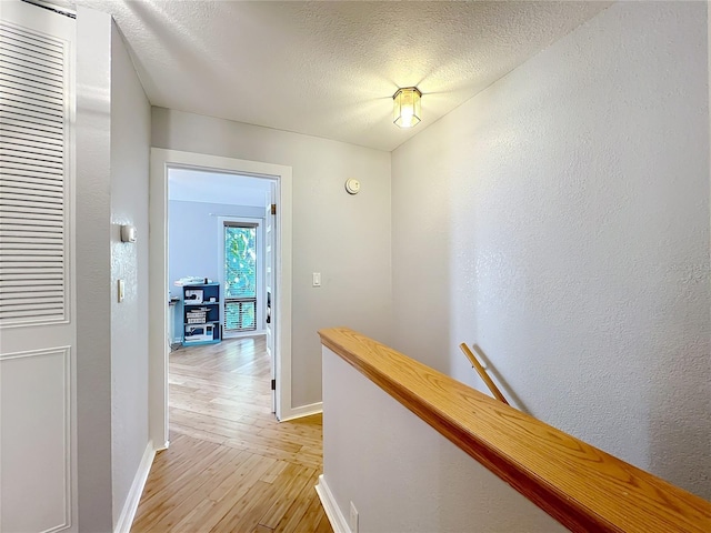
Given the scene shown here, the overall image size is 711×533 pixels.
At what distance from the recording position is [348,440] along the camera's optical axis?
1340 millimetres

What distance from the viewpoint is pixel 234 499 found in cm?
166

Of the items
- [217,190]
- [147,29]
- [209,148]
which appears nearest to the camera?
[147,29]

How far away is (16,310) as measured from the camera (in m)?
1.16

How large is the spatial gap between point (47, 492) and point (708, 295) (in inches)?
102

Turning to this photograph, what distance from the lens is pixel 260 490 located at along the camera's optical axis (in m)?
1.73

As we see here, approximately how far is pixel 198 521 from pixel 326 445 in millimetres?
729

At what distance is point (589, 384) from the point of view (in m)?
1.36

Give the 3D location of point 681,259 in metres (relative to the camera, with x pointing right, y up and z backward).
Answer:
(1.20, 0.03, -1.10)

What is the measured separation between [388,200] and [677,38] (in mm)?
2021

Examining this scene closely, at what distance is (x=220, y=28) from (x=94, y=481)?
82.7 inches

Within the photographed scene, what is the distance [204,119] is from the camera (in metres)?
2.21

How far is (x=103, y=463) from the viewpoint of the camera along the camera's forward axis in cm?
128

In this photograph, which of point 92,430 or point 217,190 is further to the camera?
point 217,190

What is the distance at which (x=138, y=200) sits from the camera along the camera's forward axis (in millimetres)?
1755

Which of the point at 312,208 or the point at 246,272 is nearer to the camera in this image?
the point at 312,208

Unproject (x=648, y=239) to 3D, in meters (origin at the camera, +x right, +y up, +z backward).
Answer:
(1.16, 0.11, -1.18)

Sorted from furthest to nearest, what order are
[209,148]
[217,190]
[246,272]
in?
[246,272] → [217,190] → [209,148]

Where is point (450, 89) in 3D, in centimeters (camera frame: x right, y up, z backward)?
(61, 113, -190)

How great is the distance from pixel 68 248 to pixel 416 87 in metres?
2.00

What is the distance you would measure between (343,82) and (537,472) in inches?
79.6

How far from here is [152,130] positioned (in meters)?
2.07

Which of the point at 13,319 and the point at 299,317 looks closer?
the point at 13,319
